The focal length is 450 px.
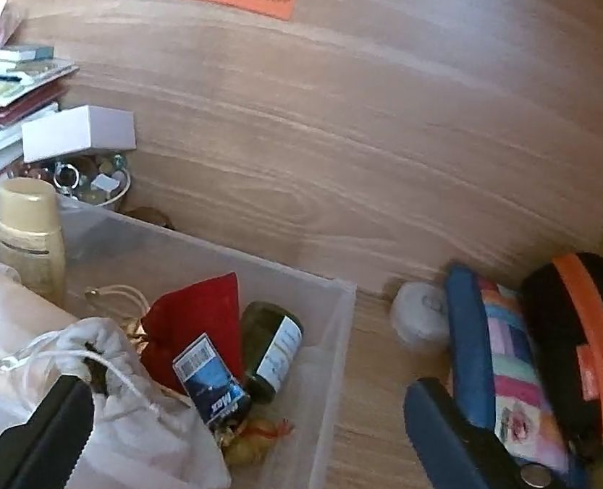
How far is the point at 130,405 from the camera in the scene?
0.525ft

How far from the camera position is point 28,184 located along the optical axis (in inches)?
8.92

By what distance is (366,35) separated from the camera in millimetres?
307

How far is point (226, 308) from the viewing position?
251 mm

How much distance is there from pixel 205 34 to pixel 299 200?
0.159 meters

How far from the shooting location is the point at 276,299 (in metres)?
0.287

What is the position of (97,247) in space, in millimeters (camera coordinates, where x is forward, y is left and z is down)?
(293, 143, 1)

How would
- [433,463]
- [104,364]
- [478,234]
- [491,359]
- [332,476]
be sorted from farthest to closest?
[478,234] > [491,359] > [332,476] > [104,364] > [433,463]

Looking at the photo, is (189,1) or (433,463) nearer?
(433,463)

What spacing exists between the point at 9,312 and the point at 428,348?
307 millimetres

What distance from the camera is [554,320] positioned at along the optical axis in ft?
0.915

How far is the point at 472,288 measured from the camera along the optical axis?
0.342m

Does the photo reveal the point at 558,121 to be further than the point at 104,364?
Yes

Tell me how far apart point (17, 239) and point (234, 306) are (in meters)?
0.135

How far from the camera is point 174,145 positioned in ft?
1.221

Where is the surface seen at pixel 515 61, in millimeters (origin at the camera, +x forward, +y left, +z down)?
(293, -164, -138)

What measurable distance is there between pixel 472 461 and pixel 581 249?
35.2 centimetres
